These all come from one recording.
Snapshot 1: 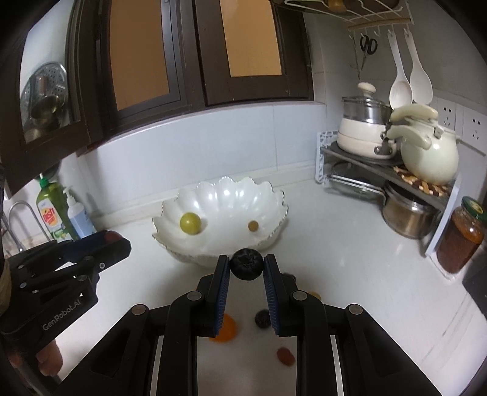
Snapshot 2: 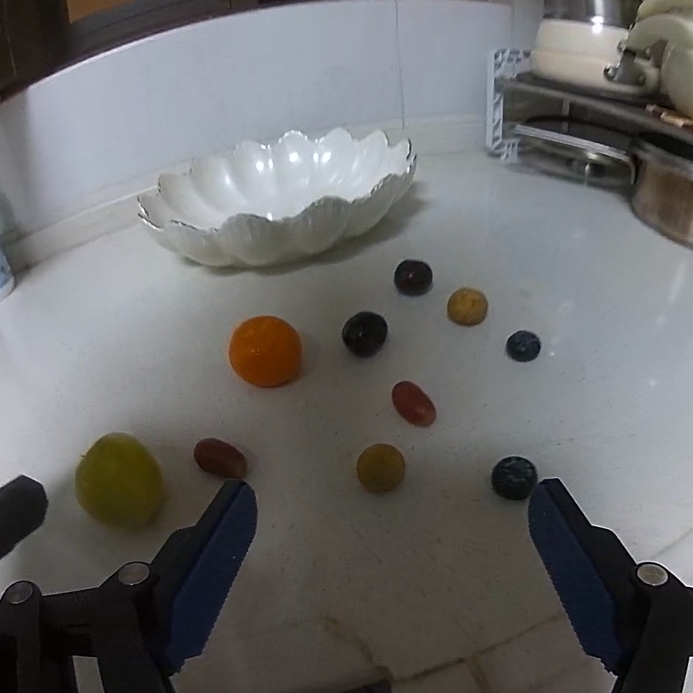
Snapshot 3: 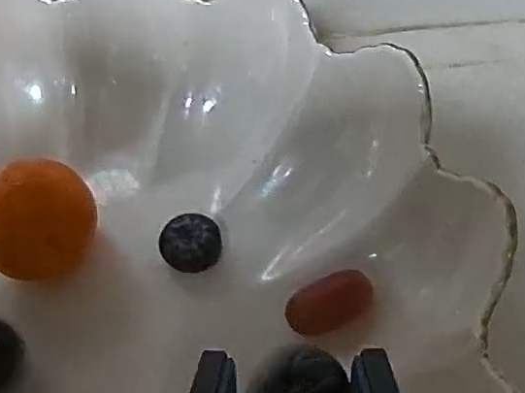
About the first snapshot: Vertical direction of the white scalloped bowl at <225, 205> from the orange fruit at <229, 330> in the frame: up
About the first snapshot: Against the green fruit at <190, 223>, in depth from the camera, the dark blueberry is closer.
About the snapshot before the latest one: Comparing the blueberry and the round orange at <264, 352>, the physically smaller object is the blueberry.
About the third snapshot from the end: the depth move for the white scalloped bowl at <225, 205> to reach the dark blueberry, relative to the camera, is closer
